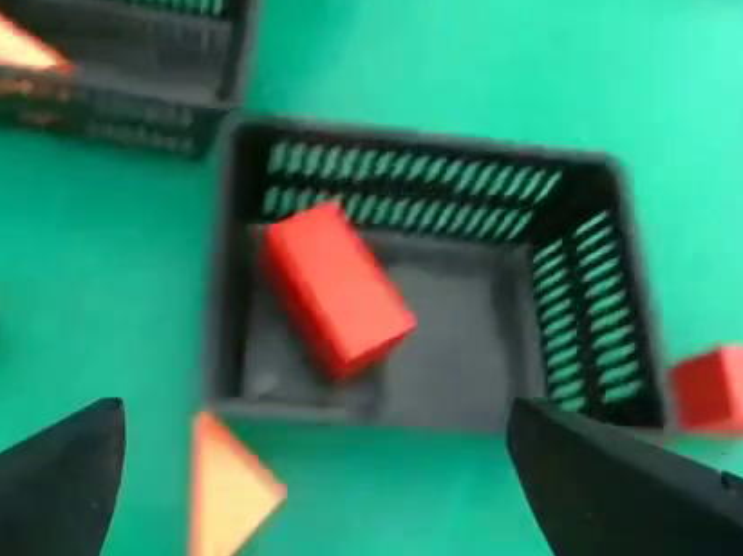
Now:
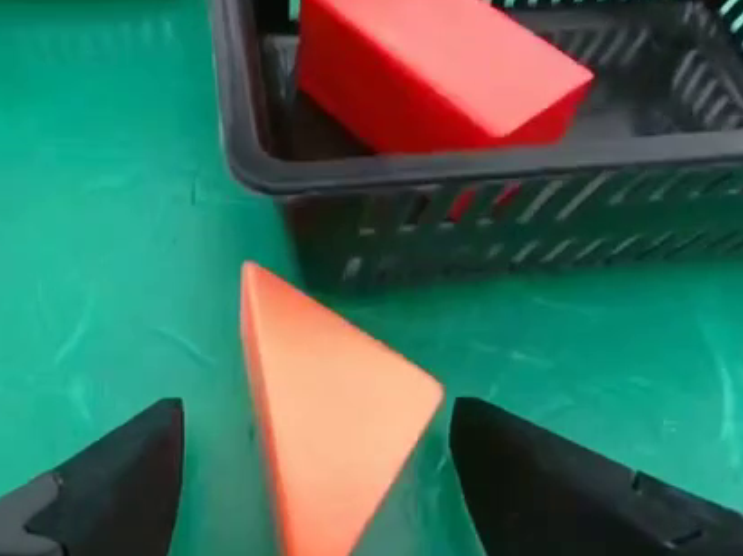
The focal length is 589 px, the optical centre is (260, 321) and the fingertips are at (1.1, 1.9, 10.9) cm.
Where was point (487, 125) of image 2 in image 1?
[342, 351]
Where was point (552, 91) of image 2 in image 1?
[384, 334]
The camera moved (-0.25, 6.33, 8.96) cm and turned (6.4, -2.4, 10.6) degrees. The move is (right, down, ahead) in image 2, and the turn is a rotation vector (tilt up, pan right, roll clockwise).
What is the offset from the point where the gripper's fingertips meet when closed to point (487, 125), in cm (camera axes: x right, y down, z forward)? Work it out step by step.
Match in image 1: (342, 351)
Lens distortion: small
With the camera's turn undone = (342, 351) rotated by (-6.4, 2.4, -10.6) degrees = (379, 399)
Parallax in y = 399 - 125 = 274 px
Pixels from centre = 399 - 321 = 78 px
Depth = (focal length · move down - pixels from centre · move ahead) / parallax = (589 · 6.33 - 78 · 8.96) / 274 = (3728.37 - 698.88) / 274 = 3029.49 / 274 = 11.1 cm
Right of the camera = (x - centre x) · depth / focal length = (487 - 260) · 11.1 / 589 = 4.3 cm
Down from the camera = (y - centre y) · depth / focal length = (125 - 321) · 11.1 / 589 = -3.7 cm
Offset = (right, down, depth) - fingertips = (4.3, -3.7, 11.1) - (1.1, 1.9, 10.9) = (3.2, -5.6, 0.2) cm
If I closed now, would that point be between the fingertips? no
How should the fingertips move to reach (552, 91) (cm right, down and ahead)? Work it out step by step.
Match in image 1: (384, 334)
Lens distortion: small
With the camera's turn undone = (384, 334) rotated by (-6.4, 2.4, -10.6) degrees = (417, 375)
Parallax in y = 375 - 91 = 284 px
Pixels from centre = 375 - 321 = 54 px
Depth = (focal length · move down - pixels from centre · move ahead) / parallax = (589 · 6.33 - 54 · 8.96) / 284 = (3728.37 - 483.84) / 284 = 3244.53 / 284 = 11.4 cm
Right of the camera = (x - centre x) · depth / focal length = (552 - 260) · 11.4 / 589 = 5.7 cm
Down from the camera = (y - centre y) · depth / focal length = (91 - 321) · 11.4 / 589 = -4.5 cm
Offset = (right, down, depth) - fingertips = (5.7, -4.5, 11.4) - (1.1, 1.9, 10.9) = (4.6, -6.4, 0.5) cm
If I closed now, would that point be between the fingertips? no
